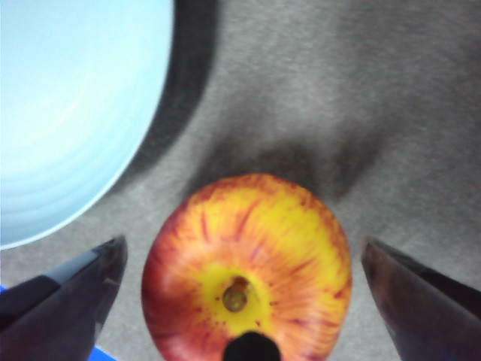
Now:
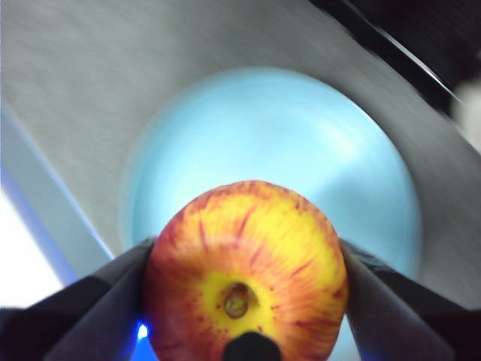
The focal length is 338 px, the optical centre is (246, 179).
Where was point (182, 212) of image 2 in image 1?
moved
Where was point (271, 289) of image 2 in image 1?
moved
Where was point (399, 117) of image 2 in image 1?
out of view
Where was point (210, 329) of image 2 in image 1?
moved
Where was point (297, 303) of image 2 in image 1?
moved
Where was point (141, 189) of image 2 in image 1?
out of view
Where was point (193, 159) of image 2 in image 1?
out of view
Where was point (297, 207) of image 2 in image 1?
moved
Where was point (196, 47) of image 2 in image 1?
out of view
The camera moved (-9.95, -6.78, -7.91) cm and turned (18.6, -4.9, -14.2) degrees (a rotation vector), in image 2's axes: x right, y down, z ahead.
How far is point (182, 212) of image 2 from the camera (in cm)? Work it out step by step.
In image 1: it moved, so can't triangulate
Depth by eye ~ 11.0 cm
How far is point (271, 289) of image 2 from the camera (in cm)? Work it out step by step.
In image 1: it moved, so can't triangulate
Depth by eye ~ 9.7 cm
